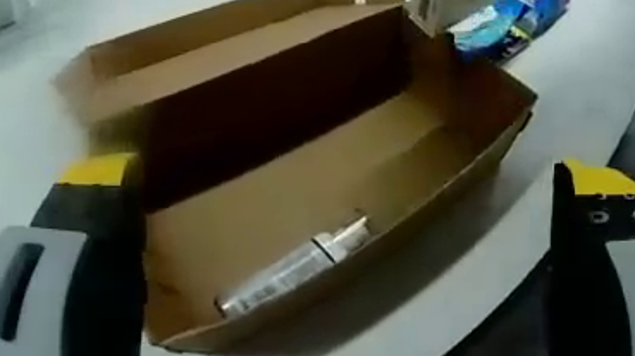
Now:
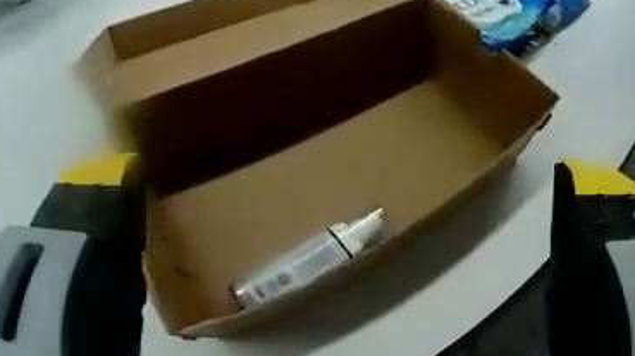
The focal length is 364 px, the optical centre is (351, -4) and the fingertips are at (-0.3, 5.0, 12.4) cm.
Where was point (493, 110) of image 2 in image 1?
[471, 114]
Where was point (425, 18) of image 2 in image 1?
[399, 28]
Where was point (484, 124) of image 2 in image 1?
[463, 128]
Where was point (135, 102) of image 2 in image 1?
[116, 118]
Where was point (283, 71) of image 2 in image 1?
[260, 83]
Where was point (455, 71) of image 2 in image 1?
[431, 78]
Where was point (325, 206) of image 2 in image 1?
[308, 216]
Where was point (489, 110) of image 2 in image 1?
[467, 115]
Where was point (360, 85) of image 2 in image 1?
[338, 96]
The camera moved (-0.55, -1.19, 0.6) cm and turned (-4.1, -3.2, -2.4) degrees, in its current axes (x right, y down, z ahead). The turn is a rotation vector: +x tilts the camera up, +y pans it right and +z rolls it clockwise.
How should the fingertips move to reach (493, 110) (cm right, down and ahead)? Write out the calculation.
Same point in image 1: (471, 114)
Lens distortion: noticeable, but triangulation still works here
Corrected for the turn = (471, 114) rotated by (4.1, 3.2, 2.4) degrees = (487, 93)
Parallax in y = 93 - 110 = -17 px
Pixels from centre = 93 - (-4) = 97 px
Depth = (focal length * move down - pixels from centre * move ahead) / parallax = (364 * (-1.19) - 97 * 0.6) / (-17) = (-433.16 - 58.2) / (-17) = -491.36 / (-17) = 28.9 cm
Right of the camera ~ 12.4 cm
Down from the camera ~ 10.0 cm
Offset = (right, down, depth) - fingertips = (12.4, 10.0, 28.9) - (-0.3, 5.0, 12.4) = (12.7, 5.0, 16.5) cm
Between the fingers? no
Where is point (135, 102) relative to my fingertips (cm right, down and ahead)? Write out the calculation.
Same point in image 1: (116, 118)
Lens distortion: too large to triangulate
Depth by eye ~ 20.9 cm
Right of the camera ~ -14.8 cm
Down from the camera ~ 7.3 cm
Offset = (right, down, depth) - fingertips = (-14.8, 7.3, 20.9) - (-0.3, 5.0, 12.4) = (-14.5, 2.3, 8.5) cm
Between the fingers? no
